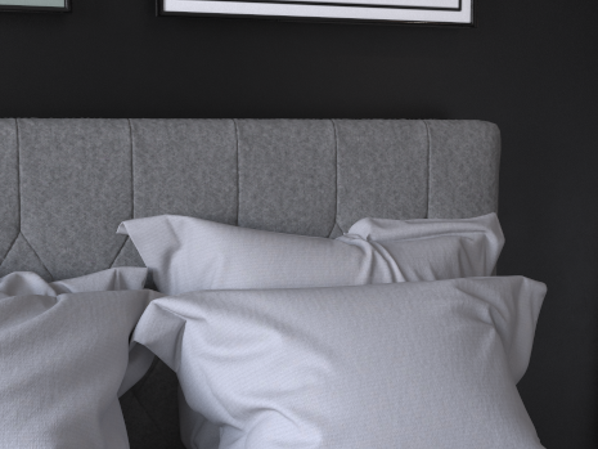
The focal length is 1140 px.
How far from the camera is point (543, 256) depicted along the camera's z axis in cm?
295

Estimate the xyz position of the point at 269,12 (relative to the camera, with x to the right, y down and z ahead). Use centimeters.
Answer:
(-7, -48, 257)

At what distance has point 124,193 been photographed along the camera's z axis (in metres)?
2.37

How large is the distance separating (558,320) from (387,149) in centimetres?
75

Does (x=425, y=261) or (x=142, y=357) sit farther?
(x=425, y=261)

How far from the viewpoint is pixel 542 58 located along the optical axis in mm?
2885

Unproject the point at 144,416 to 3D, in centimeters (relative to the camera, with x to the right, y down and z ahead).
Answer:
(-33, 41, 243)

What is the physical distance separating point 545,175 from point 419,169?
48 centimetres

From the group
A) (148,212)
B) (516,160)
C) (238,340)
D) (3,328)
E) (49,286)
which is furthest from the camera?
(516,160)

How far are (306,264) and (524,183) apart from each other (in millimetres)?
829

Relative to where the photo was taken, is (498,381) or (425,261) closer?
(498,381)

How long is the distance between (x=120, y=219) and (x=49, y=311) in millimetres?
453

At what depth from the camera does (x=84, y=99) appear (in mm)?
2493

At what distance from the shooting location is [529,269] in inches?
116

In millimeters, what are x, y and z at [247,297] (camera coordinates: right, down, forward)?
(-94, 134, 2096)

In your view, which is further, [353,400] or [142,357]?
[142,357]

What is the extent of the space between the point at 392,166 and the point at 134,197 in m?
0.60

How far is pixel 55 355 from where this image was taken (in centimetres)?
189

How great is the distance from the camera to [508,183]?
289 centimetres

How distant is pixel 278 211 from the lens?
249cm

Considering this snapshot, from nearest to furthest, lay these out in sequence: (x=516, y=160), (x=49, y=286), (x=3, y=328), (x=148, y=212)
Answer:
(x=3, y=328)
(x=49, y=286)
(x=148, y=212)
(x=516, y=160)

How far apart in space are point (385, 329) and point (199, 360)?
1.12ft

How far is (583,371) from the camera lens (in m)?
3.03
